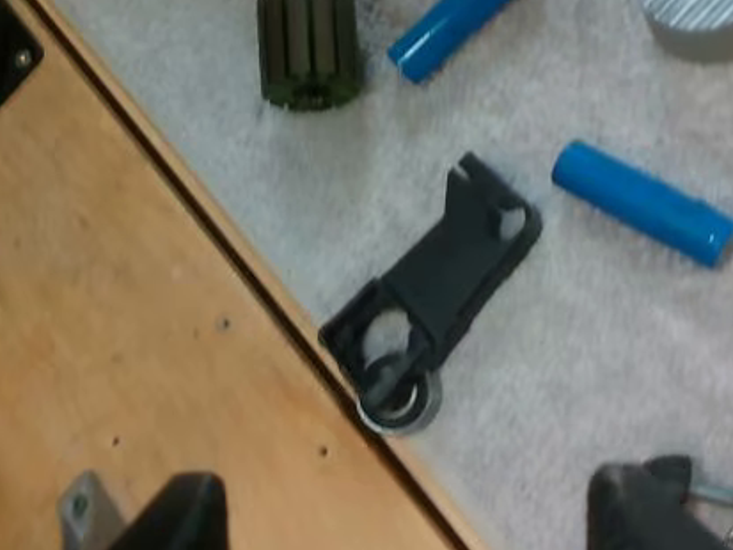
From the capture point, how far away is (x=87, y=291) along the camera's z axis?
18.93 inches

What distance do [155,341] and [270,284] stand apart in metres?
0.059

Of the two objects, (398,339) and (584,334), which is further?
(398,339)

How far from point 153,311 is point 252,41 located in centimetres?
12.5

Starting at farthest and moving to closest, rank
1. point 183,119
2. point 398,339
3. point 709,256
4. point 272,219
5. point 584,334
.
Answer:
point 183,119 → point 272,219 → point 398,339 → point 584,334 → point 709,256

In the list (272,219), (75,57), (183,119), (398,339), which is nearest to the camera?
(398,339)

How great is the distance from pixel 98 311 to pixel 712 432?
262 mm

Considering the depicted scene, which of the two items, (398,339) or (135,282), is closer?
(398,339)

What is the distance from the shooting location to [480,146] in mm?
413

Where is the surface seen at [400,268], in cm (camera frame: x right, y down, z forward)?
(1.3, -0.2, 40.2)

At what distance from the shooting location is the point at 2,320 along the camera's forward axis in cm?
49.9

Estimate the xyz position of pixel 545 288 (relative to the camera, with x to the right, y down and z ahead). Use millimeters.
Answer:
(65, 5, 391)

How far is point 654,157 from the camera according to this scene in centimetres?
38.4

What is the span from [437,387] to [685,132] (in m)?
0.127

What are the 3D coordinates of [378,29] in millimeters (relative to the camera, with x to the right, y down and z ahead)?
(5, -102, 443)

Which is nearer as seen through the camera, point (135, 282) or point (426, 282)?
point (426, 282)

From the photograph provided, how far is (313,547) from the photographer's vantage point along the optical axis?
41.0cm

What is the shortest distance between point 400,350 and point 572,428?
2.76 inches

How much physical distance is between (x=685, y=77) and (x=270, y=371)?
19.3cm

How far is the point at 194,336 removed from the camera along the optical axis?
45.2 cm

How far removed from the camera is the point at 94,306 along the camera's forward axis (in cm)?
47.8

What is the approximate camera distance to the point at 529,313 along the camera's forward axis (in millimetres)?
392

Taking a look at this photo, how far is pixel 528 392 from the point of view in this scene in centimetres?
38.6
